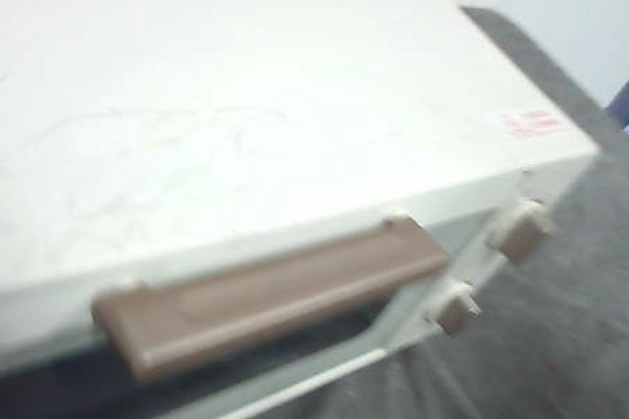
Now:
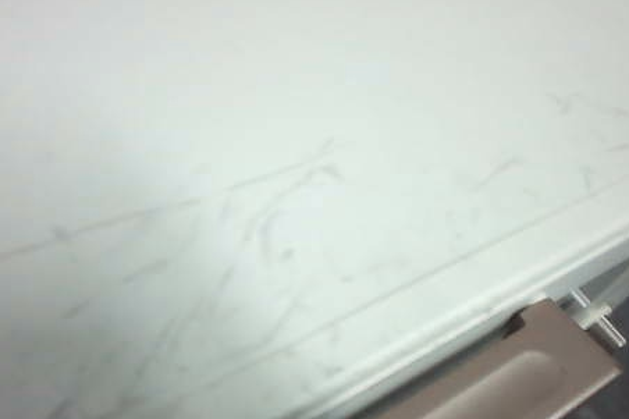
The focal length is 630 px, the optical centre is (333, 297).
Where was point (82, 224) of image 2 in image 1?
[124, 111]
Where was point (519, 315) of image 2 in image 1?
[393, 223]
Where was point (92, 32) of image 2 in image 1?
[128, 8]
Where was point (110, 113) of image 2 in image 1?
[140, 55]
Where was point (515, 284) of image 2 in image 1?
[386, 196]
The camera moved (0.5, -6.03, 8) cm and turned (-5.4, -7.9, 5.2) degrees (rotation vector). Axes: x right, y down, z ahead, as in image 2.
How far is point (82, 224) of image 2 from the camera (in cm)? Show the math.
In image 1: (124, 111)
Lens distortion: small
Without the rotation = (124, 111) rotated by (5.4, 7.9, -5.2) degrees = (194, 69)
Shift in y = 69 − 224 = -155 px
Pixels from centre = 69 − 297 = -228 px
Depth = (focal length × move down − pixels from centre × move ahead) ÷ shift = (630 × (-6.03) − (-228) × 8) ÷ (-155) = (-3798.9 − (-1824)) ÷ (-155) = -1974.9 ÷ (-155) = 12.7 cm
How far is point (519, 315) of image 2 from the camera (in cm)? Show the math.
In image 1: (393, 223)
Lens distortion: small
Without the rotation = (393, 223) rotated by (5.4, 7.9, -5.2) degrees = (474, 150)
Shift in y = 150 − 315 = -165 px
Pixels from centre = 150 − 297 = -147 px
Depth = (focal length × move down − pixels from centre × move ahead) ÷ shift = (630 × (-6.03) − (-147) × 8) ÷ (-165) = (-3798.9 − (-1176)) ÷ (-165) = -2622.9 ÷ (-165) = 15.9 cm
